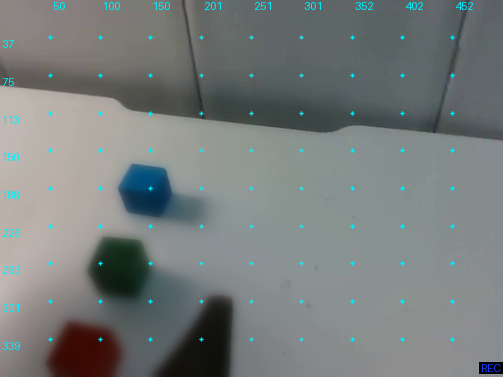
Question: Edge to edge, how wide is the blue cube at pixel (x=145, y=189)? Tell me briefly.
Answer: Maybe 7.1 cm.

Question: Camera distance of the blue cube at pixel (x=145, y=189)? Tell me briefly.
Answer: 62.0 cm from the camera.

